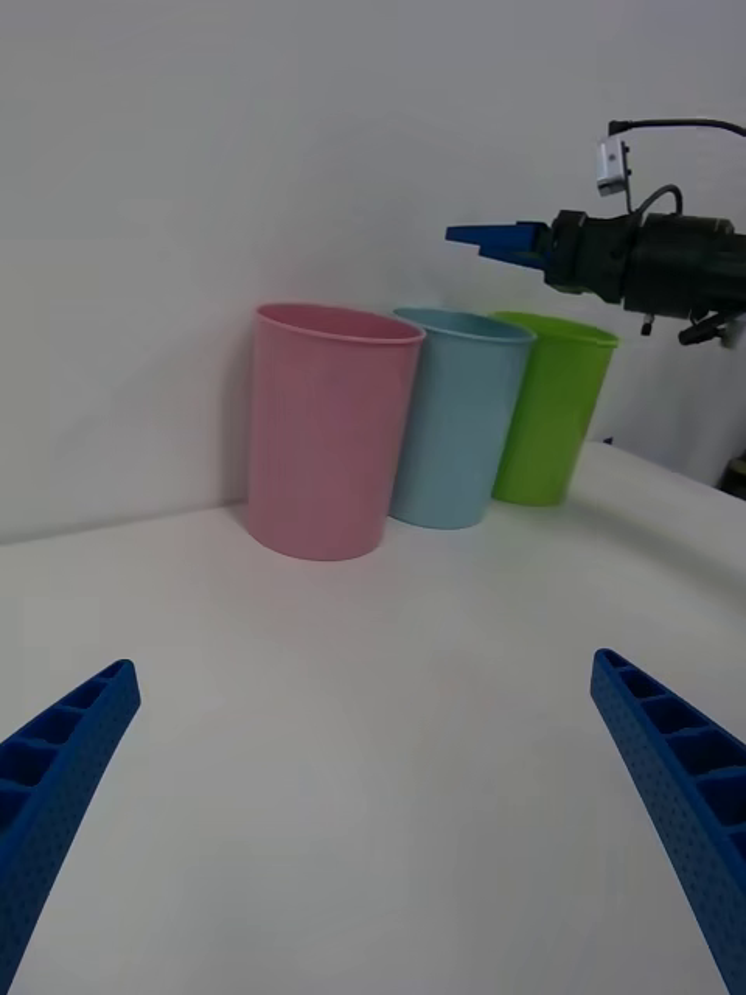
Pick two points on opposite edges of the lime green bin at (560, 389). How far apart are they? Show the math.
Actual span ≈ 21.8 cm
Opposite edges: (554, 317), (554, 504)
Span in pixels = 504 - 317 = 187 px
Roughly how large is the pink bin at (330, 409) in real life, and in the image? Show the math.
Actual span ≈ 24.3 cm
Opposite edges: (294, 556), (343, 307)
Span in pixels = sqrt((343 - 294)^2 + (556 - 307)^2) = 254 px
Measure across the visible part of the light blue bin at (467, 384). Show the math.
Actual span ≈ 23.7 cm
Opposite edges: (459, 528), (464, 313)
Span in pixels = sqrt((464 - 459)^2 + (528 - 313)^2) = 215 px
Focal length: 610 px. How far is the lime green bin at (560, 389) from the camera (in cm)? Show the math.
Distance = focal length * actual span / span in pixels = 610 * 21.8 / 187 = 71.1 cm
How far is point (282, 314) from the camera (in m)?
0.568
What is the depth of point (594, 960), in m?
0.285
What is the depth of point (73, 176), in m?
0.440
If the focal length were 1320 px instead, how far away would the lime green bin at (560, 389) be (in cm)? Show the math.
Distance = focal length * actual span / span in pixels = 1320 * 21.8 / 187 = 153.9 cm
